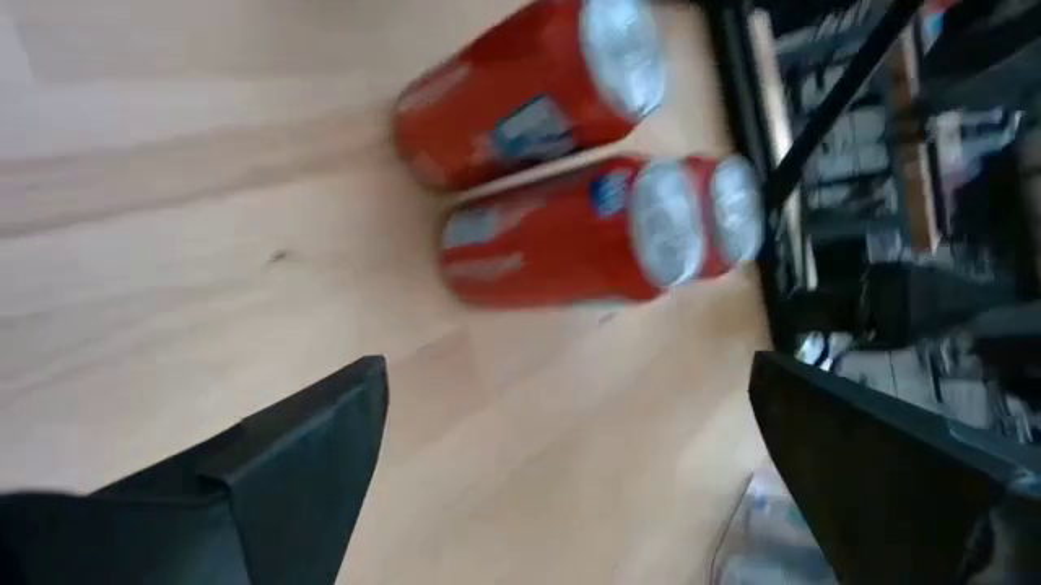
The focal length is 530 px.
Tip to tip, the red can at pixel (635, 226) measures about 16.5 cm.
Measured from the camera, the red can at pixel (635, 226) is 20.0 cm away.
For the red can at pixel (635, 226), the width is 5.5 cm.
